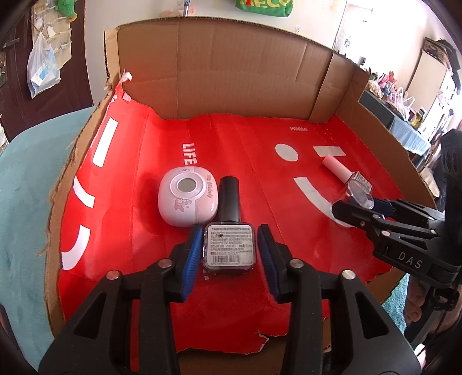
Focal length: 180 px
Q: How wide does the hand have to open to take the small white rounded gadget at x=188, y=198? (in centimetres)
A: 4.4
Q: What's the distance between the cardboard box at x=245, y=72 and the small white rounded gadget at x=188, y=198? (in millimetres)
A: 175
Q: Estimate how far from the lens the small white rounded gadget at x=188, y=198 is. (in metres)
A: 0.121
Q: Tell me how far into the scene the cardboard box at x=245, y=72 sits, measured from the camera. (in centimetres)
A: 19.3
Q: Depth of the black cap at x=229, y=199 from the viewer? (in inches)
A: 5.2
